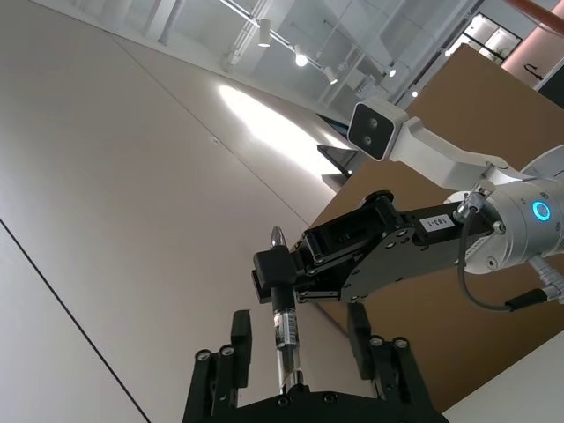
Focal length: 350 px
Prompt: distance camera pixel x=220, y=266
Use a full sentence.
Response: The distance from the camera to pixel x=220, y=266 is 33.6 inches.

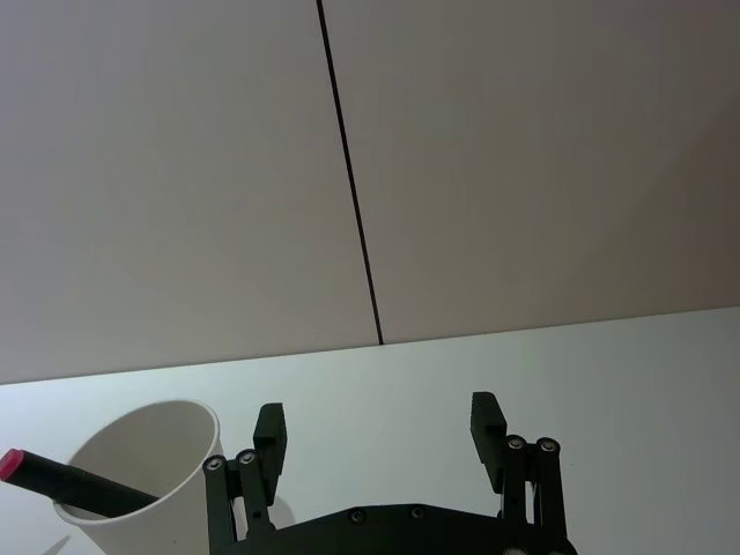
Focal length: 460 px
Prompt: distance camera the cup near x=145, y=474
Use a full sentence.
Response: The distance from the camera to the cup near x=145, y=474 is 11.5 inches.

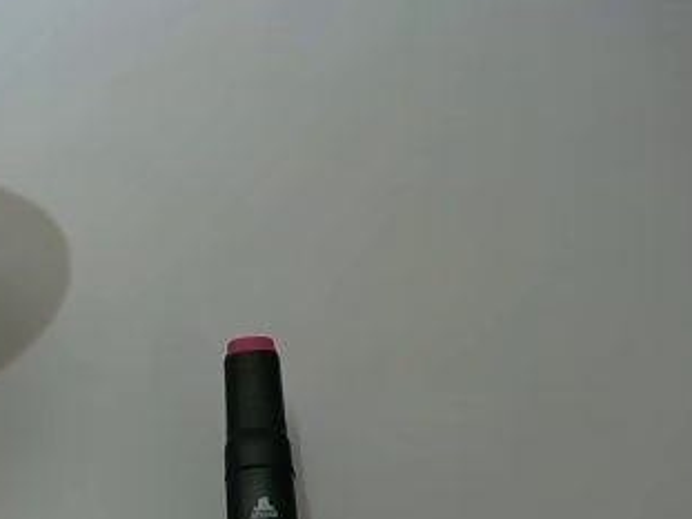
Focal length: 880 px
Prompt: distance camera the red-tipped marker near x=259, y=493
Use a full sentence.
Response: The distance from the camera to the red-tipped marker near x=259, y=493 is 6.8 inches.

